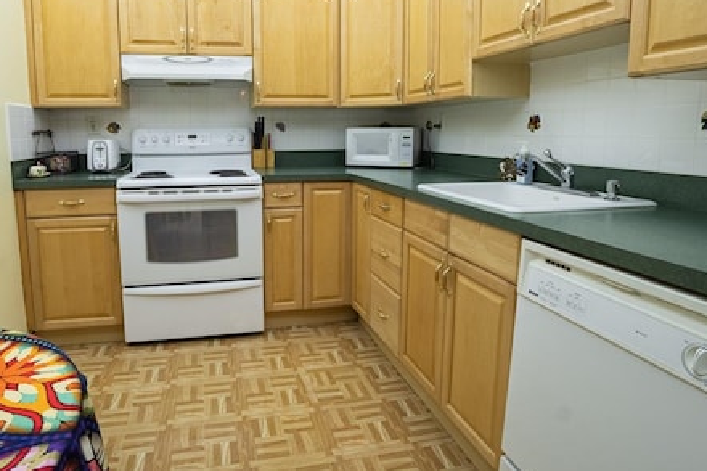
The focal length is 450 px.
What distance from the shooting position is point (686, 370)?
94 cm

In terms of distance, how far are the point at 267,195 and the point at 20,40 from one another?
161 cm

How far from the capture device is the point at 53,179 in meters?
2.30

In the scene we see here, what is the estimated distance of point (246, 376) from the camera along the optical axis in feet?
7.42

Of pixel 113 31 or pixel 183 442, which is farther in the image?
pixel 113 31

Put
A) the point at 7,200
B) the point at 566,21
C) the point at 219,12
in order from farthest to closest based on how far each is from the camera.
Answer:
the point at 219,12
the point at 7,200
the point at 566,21

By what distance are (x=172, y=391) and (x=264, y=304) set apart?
2.48 feet

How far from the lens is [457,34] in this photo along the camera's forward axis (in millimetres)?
2112

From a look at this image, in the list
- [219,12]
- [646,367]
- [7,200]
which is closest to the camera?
[646,367]

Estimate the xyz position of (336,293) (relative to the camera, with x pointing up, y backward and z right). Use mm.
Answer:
(-347, -2847, -120)

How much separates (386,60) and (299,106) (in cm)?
66

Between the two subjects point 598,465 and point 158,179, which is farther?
point 158,179

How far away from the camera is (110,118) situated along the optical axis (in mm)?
2750

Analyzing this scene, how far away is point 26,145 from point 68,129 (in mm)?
374

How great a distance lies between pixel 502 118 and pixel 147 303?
216cm

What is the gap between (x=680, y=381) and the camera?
37.9 inches

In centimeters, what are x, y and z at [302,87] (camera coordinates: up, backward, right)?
(96, -281, -33)

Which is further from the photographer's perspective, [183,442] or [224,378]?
[224,378]

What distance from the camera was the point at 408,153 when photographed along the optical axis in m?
2.86

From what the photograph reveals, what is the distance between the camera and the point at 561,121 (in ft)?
6.62

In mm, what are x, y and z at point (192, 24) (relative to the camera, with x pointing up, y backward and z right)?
(1264, -2519, -973)

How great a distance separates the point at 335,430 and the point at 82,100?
7.39ft

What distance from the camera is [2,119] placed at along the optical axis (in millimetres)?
2061
